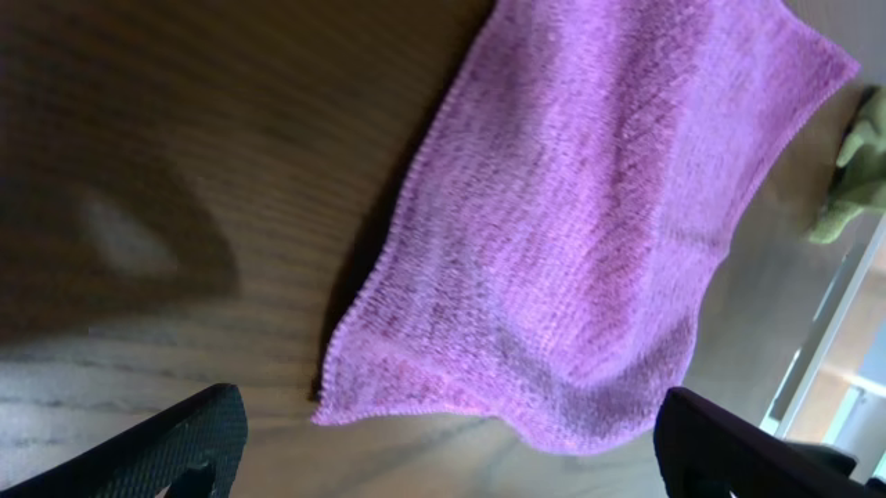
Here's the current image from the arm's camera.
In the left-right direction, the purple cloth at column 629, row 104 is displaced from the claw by 71 mm right.
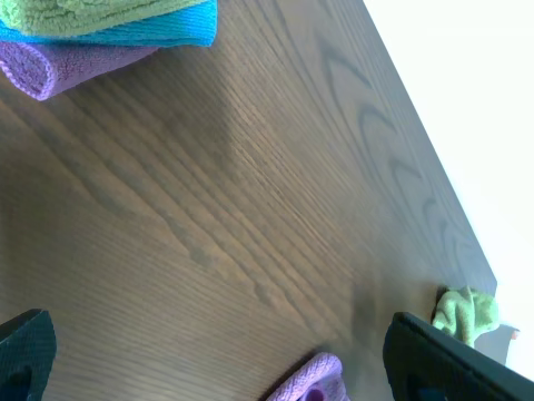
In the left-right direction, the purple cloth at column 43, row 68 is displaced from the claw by 83 mm left.
